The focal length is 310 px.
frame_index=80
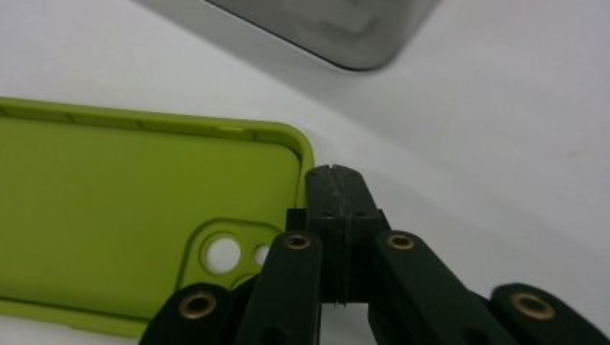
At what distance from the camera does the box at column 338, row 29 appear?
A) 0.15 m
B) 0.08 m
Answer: A
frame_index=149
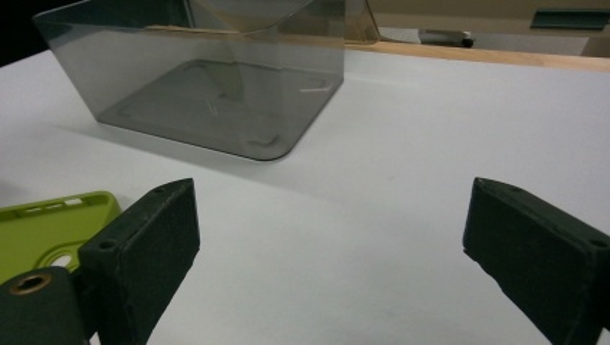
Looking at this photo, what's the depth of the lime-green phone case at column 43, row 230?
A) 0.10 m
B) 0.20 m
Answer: B
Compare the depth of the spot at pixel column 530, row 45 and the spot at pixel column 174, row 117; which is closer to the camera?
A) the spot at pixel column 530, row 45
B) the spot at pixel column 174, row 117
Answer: B
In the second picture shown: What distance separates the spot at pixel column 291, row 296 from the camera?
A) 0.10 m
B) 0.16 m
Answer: B
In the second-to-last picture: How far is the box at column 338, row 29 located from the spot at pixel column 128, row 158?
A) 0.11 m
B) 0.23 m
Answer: A
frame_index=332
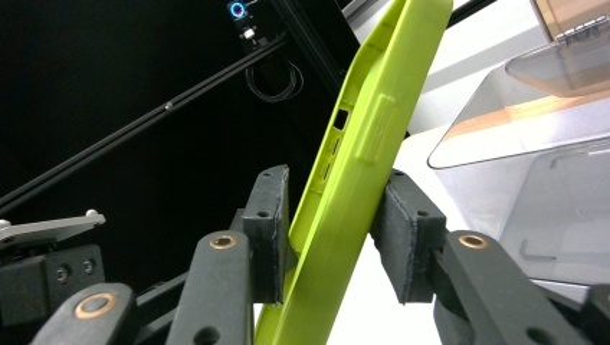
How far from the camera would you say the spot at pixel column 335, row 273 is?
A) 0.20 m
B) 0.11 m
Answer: B
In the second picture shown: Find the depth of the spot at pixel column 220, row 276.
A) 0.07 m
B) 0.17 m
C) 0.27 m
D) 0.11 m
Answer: B
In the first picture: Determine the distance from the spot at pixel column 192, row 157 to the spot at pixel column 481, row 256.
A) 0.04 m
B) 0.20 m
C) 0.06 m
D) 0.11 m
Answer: D
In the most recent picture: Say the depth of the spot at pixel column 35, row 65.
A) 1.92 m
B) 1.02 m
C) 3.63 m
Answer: B
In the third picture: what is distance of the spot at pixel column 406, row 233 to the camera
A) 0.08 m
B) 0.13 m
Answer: A
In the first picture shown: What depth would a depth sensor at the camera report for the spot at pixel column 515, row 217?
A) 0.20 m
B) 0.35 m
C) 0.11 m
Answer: C
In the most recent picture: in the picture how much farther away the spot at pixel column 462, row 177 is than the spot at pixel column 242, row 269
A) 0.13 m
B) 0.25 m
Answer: A
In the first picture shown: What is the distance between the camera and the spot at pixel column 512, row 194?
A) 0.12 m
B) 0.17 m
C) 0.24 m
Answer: A
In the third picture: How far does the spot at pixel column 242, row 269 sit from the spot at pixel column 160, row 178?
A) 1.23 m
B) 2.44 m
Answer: A
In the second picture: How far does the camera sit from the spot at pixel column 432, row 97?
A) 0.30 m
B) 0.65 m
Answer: A
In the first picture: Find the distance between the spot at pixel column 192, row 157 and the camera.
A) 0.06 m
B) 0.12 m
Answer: B
